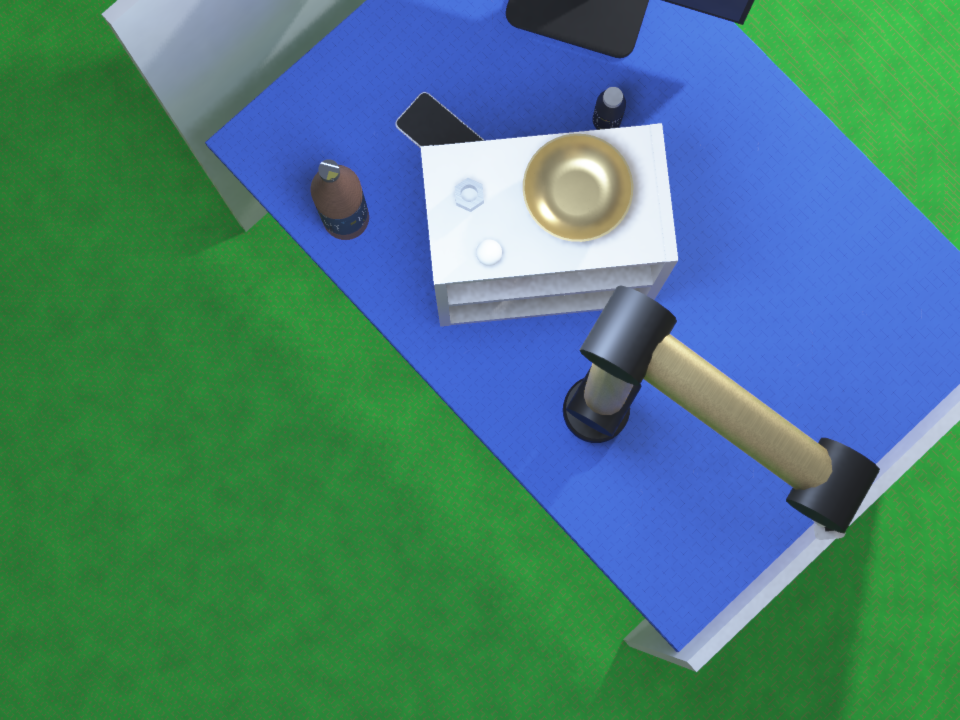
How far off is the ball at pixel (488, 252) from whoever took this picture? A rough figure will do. 2.2 metres
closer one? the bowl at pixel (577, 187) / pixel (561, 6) the bowl at pixel (577, 187)
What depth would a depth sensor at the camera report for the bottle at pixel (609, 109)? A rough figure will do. 2.5 metres
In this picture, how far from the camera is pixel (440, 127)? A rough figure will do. 2.6 metres
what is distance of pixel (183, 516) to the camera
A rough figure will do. 3.5 metres
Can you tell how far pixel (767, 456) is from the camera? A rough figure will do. 1.9 metres
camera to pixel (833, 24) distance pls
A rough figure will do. 3.6 metres
